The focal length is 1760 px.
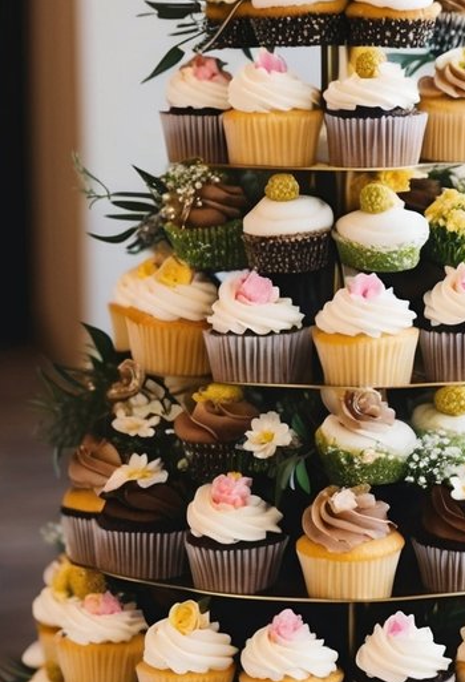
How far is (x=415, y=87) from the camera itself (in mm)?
2183

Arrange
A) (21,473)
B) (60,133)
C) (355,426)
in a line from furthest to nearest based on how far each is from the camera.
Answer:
(60,133), (21,473), (355,426)

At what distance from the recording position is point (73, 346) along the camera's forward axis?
8376 millimetres

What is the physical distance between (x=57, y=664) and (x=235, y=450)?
0.45 metres

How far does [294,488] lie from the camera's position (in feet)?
7.32

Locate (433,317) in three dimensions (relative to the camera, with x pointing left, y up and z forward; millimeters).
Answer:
(-248, 29, 2150)

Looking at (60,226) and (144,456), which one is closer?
(144,456)

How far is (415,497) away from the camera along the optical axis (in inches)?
87.4

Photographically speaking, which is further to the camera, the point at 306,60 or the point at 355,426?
the point at 306,60

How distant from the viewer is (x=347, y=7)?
2.19 metres

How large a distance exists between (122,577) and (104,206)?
5307 mm

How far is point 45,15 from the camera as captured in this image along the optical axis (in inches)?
344

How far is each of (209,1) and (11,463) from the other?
493 centimetres

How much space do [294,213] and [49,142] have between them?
6.85 metres

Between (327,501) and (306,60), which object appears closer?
(327,501)

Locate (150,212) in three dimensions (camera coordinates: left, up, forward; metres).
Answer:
(0.11, 0.18, 2.40)

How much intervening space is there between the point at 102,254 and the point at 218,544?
207 inches

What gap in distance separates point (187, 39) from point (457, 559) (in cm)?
77

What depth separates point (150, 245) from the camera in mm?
2391

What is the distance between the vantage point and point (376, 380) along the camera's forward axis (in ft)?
6.97

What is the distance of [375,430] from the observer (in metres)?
2.10

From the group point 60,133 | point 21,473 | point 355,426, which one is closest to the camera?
point 355,426

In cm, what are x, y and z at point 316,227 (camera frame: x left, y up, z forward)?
(-10, 14, 217)
